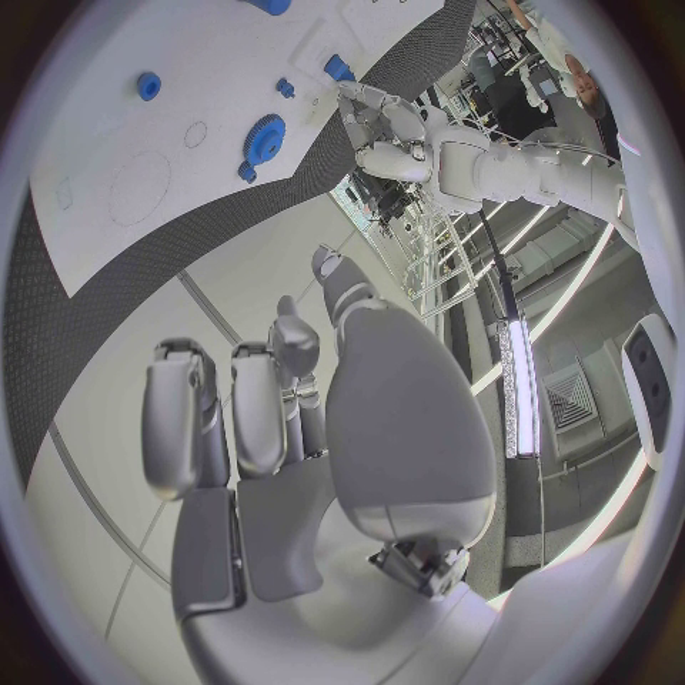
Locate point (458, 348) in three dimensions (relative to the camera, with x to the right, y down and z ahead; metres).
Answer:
(1.843, 0.088, 2.536)

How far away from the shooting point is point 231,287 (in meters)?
0.951

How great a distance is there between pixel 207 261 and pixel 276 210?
70.5 cm

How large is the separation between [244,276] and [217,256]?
0.179 m

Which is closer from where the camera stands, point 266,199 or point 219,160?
point 219,160

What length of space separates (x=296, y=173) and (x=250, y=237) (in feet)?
2.477

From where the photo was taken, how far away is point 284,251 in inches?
41.55

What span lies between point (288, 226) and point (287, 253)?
0.437ft

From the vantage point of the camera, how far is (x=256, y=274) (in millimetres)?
1005

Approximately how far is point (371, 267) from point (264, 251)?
0.674 m

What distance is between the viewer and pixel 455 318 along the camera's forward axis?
2798mm

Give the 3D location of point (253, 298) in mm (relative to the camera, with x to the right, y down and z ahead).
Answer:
(-462, -192, 1013)

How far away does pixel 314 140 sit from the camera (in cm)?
28.0

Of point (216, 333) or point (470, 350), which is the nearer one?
point (216, 333)

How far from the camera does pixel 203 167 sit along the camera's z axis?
14.5 centimetres

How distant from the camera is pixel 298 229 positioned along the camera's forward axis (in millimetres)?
1066

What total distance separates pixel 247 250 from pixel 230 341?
1.367 feet

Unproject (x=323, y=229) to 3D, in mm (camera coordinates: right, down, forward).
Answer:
(-78, -564, 1124)

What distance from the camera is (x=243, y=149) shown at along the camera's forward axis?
0.172 m

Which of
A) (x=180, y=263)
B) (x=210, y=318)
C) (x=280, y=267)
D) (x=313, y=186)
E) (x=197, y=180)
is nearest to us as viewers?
(x=197, y=180)

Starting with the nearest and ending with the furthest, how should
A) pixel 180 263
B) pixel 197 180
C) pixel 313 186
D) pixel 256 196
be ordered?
pixel 197 180 < pixel 180 263 < pixel 256 196 < pixel 313 186

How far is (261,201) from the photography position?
12.96 inches

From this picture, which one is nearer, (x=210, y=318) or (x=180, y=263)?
(x=180, y=263)
